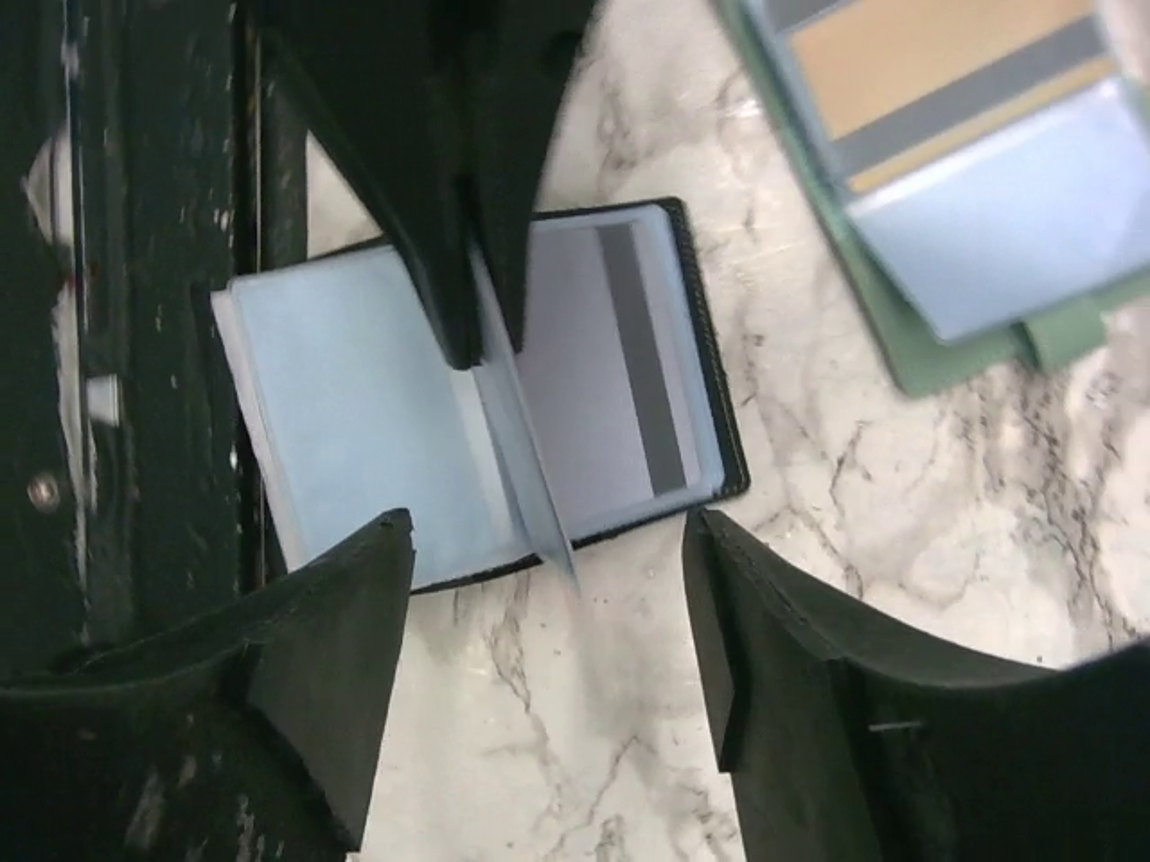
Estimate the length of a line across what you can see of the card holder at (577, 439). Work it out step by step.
Real span ≈ 14.6 cm
Edges: (258, 459), (715, 348)
Span in pixels = sqrt((715 - 258)^2 + (459 - 348)^2) = 470 px
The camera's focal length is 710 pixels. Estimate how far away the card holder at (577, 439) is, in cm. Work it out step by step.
Depth = focal length * real span / span in pixels = 710 * 14.6 / 470 = 22.1 cm
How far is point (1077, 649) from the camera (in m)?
0.240
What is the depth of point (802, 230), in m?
0.238
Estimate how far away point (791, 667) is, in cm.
8.5
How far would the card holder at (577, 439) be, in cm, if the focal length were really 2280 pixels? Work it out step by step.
Depth = focal length * real span / span in pixels = 2280 * 14.6 / 470 = 70.8 cm
